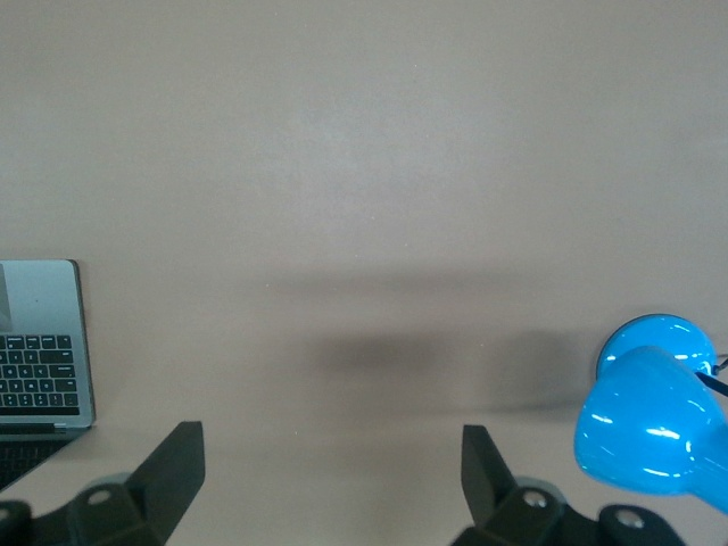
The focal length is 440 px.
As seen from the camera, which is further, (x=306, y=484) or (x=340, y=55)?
(x=306, y=484)

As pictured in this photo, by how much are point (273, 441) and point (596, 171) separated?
0.51 m

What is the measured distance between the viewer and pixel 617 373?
33.2 centimetres

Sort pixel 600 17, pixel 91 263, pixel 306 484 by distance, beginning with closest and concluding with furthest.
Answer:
pixel 600 17 < pixel 91 263 < pixel 306 484

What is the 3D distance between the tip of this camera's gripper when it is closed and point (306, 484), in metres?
0.46

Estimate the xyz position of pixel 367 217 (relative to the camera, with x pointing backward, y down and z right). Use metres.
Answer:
(-0.509, -0.066, 0.001)

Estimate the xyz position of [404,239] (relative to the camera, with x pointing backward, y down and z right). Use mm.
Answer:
(-513, -41, 44)

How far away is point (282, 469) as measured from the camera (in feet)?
1.83

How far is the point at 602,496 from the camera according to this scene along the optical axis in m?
0.56

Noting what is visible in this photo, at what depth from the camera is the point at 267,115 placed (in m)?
0.49

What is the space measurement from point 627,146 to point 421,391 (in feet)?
1.22

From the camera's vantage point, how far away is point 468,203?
1.659ft

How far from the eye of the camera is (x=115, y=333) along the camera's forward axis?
1.749 feet

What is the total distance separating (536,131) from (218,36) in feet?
1.20

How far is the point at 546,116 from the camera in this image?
0.49 metres

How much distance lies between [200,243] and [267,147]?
5.40 inches

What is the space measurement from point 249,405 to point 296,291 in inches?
6.19

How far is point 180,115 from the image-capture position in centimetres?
49.2

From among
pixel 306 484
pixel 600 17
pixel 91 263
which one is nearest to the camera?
pixel 600 17

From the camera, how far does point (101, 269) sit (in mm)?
520

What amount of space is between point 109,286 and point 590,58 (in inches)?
24.04

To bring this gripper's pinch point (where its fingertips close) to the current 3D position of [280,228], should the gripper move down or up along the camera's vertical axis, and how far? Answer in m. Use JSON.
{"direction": "up", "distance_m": 0.114}

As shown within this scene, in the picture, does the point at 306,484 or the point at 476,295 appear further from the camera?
the point at 306,484

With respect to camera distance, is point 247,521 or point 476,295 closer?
point 476,295

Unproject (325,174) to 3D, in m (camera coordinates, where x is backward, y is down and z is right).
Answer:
(-0.502, -0.114, -0.047)

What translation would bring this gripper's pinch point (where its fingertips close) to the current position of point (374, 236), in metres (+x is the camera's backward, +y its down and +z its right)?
(-0.348, -0.105, 0.020)

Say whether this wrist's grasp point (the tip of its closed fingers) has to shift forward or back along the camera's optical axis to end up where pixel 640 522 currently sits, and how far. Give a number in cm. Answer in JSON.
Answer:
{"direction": "back", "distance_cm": 7.1}
